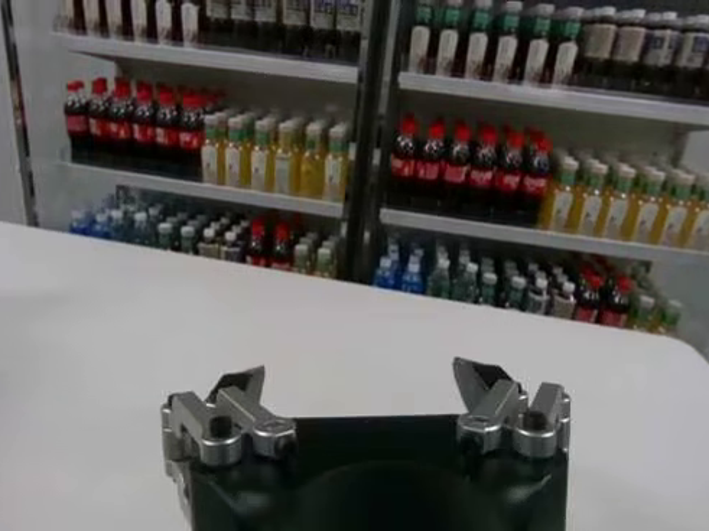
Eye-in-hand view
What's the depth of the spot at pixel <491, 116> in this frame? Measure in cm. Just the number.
146.6
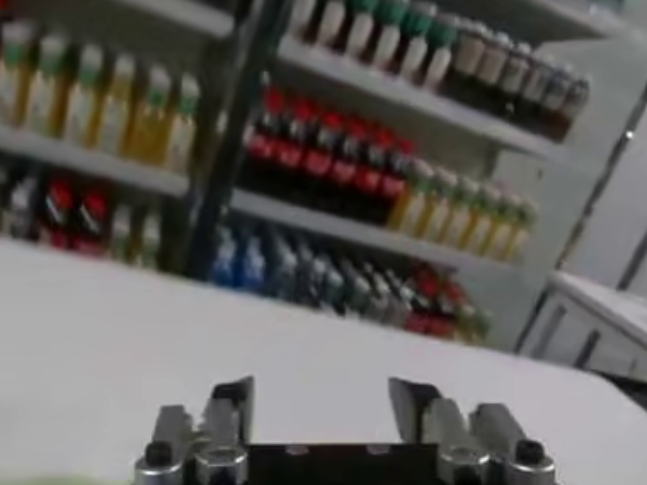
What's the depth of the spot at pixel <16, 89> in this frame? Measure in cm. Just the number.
111.3
